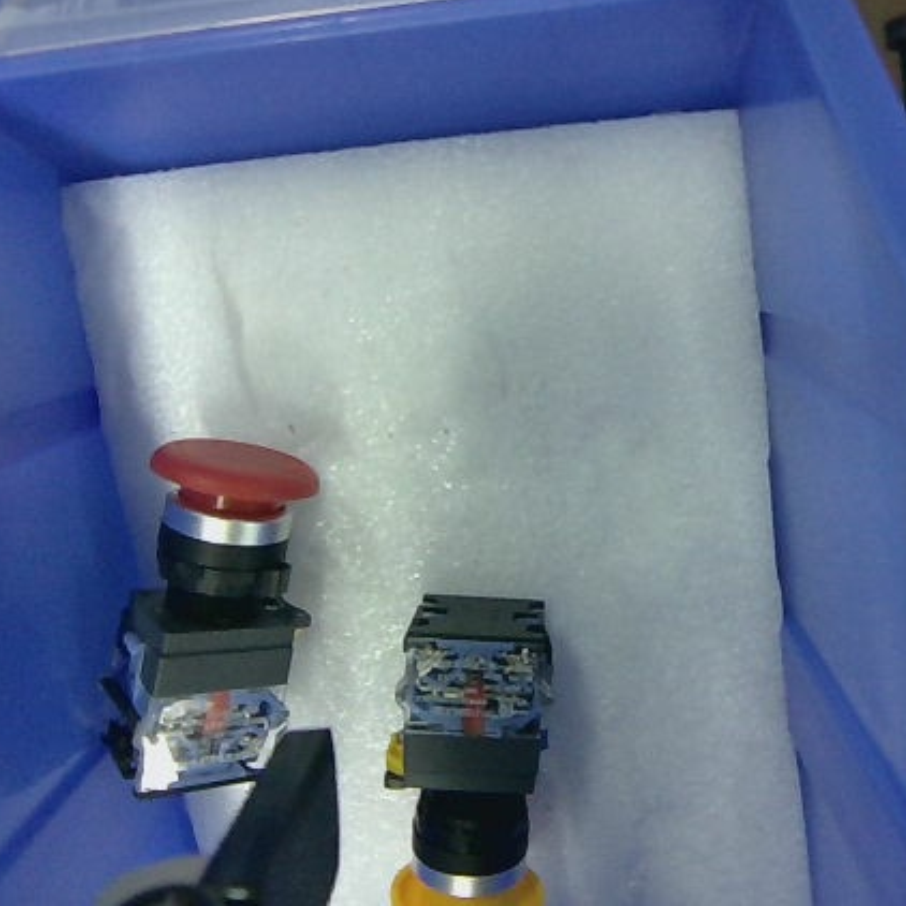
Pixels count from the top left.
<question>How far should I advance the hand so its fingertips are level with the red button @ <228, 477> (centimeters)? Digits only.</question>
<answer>6.1</answer>
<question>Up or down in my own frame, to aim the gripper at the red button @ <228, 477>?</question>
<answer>up</answer>
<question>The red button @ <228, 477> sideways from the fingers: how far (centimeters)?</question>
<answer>left 8.5</answer>
